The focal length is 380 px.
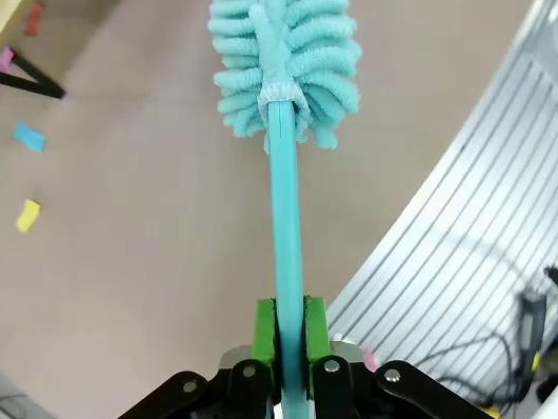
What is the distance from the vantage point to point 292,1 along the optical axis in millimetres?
136

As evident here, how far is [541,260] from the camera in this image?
1.923 feet

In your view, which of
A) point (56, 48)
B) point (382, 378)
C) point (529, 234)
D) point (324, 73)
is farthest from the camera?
point (529, 234)

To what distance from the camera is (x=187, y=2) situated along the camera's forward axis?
1.236 feet

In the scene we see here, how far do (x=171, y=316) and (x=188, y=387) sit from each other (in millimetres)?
350

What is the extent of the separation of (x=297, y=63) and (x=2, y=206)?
443mm

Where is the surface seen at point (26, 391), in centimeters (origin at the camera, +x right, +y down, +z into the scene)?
(-36.9, 26.8, 43.0)

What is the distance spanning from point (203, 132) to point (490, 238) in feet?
1.596

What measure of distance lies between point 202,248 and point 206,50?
0.219m

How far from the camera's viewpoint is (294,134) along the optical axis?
0.138m

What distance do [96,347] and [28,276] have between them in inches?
4.98

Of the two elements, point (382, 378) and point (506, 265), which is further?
point (506, 265)

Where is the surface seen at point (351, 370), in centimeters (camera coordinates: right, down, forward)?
(2.2, 4.7, 10.5)

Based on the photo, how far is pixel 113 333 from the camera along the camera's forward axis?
42.2cm

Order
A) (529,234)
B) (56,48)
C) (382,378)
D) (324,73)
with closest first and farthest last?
(382,378), (324,73), (56,48), (529,234)

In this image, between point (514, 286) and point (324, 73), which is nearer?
point (324, 73)

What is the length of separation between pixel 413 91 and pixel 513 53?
0.318 meters

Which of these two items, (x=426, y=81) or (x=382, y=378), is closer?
(x=382, y=378)

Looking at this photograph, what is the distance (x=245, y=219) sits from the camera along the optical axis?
41.2 cm

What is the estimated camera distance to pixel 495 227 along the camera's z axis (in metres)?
0.573

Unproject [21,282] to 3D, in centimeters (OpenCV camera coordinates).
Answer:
(-33.1, 9.4, 40.9)

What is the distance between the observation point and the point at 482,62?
0.402m

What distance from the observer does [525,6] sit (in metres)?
0.394
